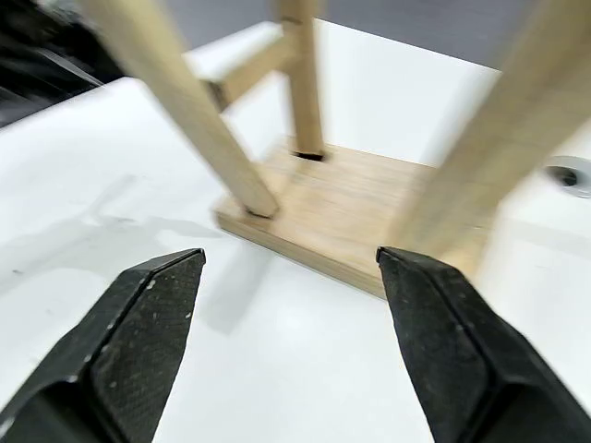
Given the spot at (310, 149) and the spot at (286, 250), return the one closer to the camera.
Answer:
the spot at (286, 250)
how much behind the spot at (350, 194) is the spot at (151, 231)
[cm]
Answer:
roughly 5.0 cm
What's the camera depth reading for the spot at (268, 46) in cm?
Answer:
roughly 19.5 cm
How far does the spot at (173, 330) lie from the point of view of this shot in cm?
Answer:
roughly 7.8 cm
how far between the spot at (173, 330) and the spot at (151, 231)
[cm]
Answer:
roughly 26.8 cm
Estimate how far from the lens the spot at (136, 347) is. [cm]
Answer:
roughly 6.1 cm
